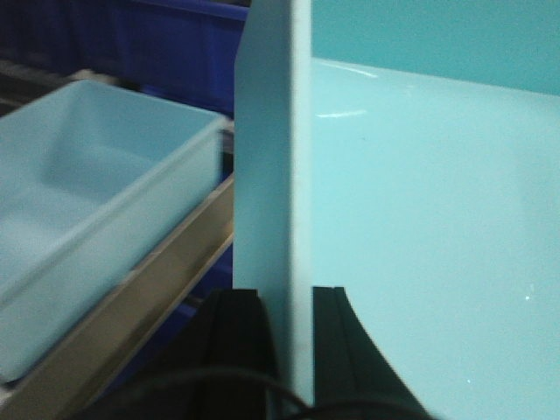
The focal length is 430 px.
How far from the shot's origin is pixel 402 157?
225 mm

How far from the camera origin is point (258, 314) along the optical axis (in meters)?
0.097

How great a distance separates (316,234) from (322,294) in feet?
0.395

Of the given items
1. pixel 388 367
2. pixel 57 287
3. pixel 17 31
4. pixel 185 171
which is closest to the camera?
pixel 388 367

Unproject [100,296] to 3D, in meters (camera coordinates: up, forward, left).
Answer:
(-0.092, 0.381, 0.149)

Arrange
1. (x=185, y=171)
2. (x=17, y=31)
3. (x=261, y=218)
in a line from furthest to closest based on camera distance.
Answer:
(x=17, y=31), (x=185, y=171), (x=261, y=218)

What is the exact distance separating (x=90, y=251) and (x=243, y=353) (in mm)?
308

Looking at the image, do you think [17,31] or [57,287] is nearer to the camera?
[57,287]

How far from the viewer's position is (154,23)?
2.110ft

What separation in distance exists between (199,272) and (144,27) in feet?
1.257

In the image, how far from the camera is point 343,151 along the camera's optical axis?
22.7 cm

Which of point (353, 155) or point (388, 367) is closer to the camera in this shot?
point (388, 367)

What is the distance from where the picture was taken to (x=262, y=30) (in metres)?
0.162

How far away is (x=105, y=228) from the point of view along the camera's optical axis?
0.363 m

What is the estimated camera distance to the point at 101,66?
2.385ft

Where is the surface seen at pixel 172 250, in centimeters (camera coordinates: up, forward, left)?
(-6.3, 45.4, 10.2)

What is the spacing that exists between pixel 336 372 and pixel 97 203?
0.503 meters

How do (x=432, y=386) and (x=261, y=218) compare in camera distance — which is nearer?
(x=261, y=218)

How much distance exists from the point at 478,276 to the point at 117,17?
64.1 cm

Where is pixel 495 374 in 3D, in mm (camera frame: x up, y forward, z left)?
(-84, 198, -102)

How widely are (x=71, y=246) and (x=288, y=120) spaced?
11.02 inches

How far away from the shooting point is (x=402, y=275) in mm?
209

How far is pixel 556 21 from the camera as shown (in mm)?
201
